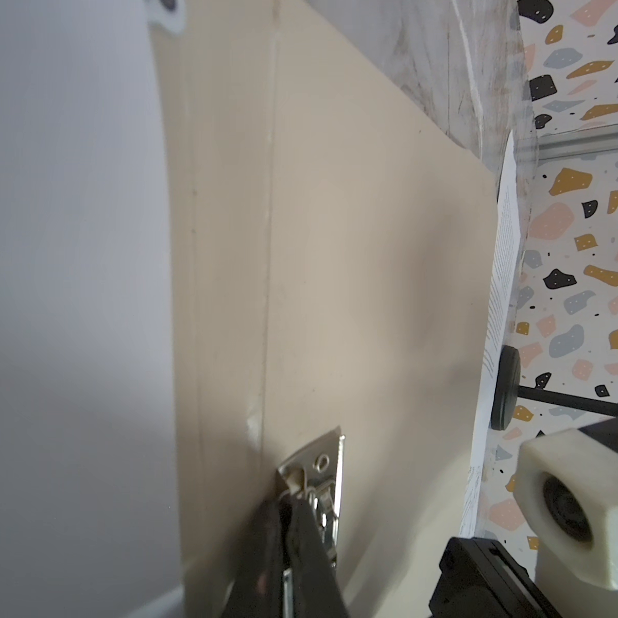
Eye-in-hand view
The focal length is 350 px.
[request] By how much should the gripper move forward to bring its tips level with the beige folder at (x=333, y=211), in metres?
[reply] 0.039 metres
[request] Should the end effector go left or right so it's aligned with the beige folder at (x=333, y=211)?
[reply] right
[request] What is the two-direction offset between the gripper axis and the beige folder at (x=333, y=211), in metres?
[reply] 0.014 metres to the right, then 0.070 metres up
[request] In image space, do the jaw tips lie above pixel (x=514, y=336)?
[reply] no
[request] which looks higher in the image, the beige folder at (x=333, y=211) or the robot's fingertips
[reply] the beige folder at (x=333, y=211)
